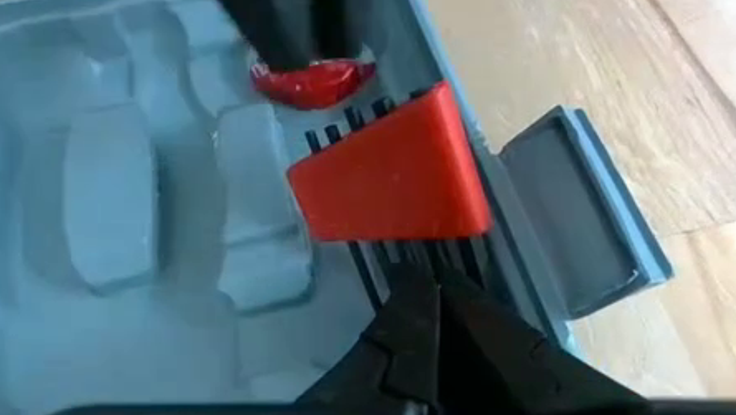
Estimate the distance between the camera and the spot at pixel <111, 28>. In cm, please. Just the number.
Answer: 15.5
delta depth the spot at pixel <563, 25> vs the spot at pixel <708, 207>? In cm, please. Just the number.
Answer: 2.8
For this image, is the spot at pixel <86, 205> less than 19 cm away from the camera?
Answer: yes
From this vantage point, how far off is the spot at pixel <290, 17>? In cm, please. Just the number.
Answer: 8.2
